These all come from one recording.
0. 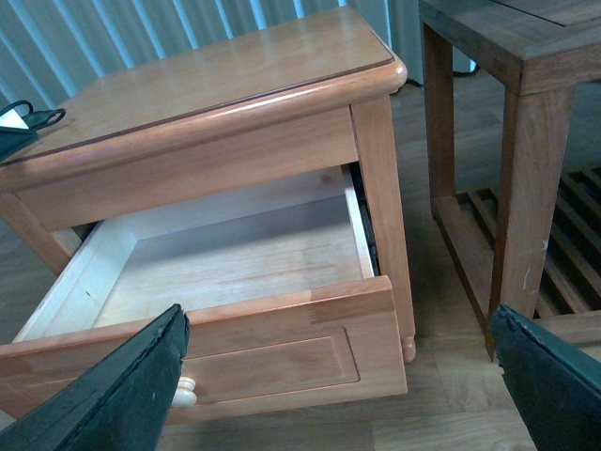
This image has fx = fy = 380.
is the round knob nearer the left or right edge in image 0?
Left
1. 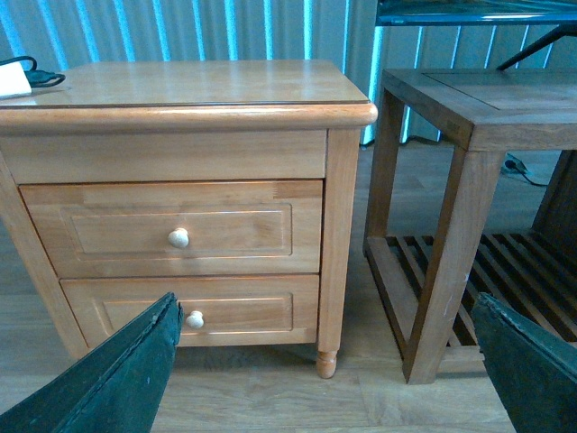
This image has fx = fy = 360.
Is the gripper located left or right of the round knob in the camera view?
Right
